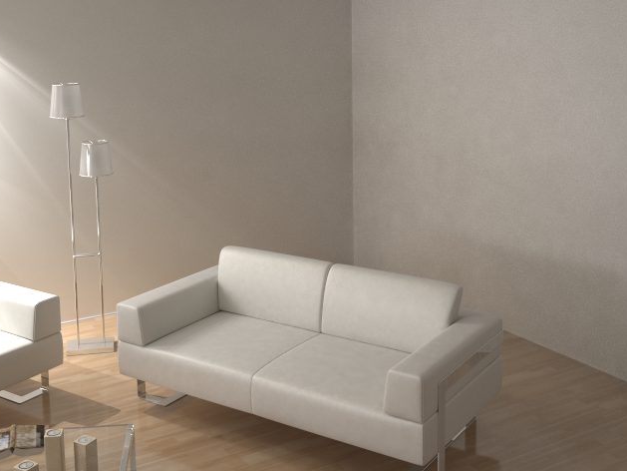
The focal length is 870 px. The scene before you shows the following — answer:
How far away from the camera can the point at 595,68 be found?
4838mm

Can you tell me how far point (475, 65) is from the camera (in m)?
5.64

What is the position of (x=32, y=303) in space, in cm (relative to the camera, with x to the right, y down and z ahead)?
(-148, 36, 464)

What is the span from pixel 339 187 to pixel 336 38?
1183 millimetres

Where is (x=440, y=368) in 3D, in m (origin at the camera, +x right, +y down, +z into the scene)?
(0.53, 0.55, 3.82)

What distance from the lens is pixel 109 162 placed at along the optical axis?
526cm

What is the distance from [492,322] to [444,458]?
72 cm

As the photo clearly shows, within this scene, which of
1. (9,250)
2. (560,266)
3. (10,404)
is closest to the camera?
(10,404)

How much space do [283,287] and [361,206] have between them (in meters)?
2.34

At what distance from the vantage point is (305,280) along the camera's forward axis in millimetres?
4717

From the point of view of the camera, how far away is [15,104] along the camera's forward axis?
5506 mm

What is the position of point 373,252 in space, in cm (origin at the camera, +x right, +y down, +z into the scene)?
(47, 13, 696)

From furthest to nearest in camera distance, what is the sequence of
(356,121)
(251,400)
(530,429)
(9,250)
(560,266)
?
(356,121) > (9,250) > (560,266) > (530,429) > (251,400)

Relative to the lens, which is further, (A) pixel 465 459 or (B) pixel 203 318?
(B) pixel 203 318

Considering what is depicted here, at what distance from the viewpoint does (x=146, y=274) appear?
626cm

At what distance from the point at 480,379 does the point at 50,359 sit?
7.39 ft

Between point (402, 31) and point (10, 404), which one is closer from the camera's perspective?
point (10, 404)

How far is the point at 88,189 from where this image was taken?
589cm

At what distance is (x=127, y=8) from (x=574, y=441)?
3807 millimetres

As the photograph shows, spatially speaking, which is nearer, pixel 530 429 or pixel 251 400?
pixel 251 400

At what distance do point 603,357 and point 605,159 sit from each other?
114 centimetres

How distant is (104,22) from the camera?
5.69 metres

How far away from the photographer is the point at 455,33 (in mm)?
5752
